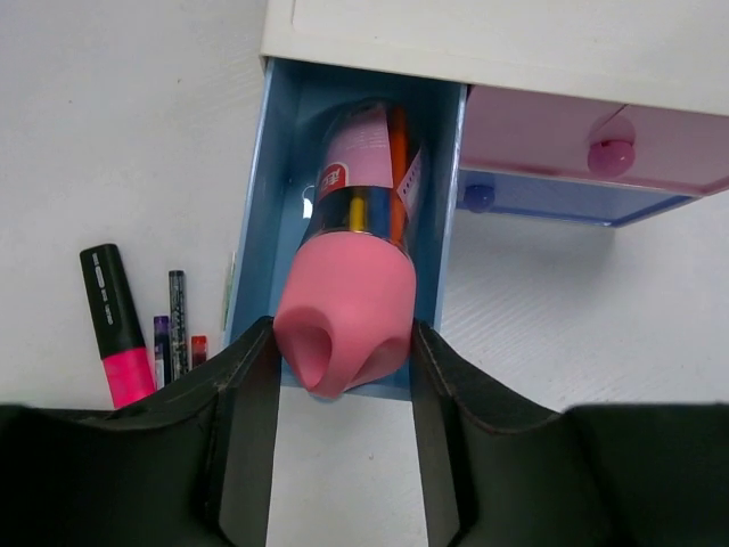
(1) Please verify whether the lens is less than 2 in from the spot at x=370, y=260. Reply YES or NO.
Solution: NO.
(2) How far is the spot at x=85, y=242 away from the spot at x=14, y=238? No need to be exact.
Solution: 2 in.
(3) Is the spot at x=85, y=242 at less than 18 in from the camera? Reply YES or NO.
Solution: YES.
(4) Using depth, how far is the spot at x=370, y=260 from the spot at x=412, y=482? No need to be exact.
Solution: 8 in.
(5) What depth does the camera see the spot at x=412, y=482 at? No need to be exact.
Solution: 12 in.
